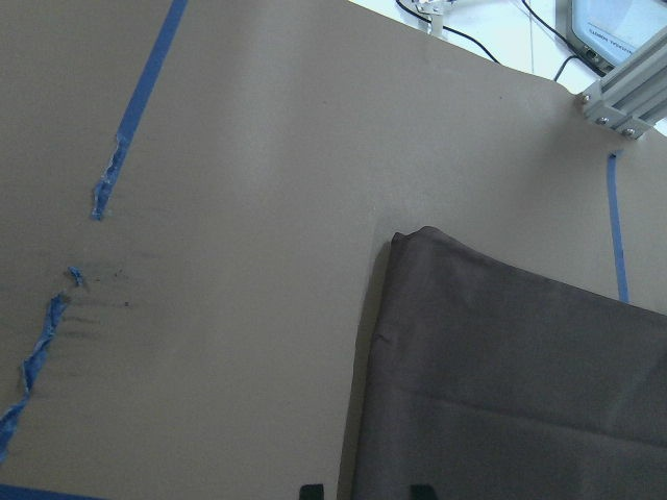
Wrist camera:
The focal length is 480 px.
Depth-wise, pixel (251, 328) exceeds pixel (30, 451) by 5.7 cm.
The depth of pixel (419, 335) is 32.2 cm.
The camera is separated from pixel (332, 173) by 34.7 cm.
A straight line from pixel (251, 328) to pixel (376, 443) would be 10.0 cm long.
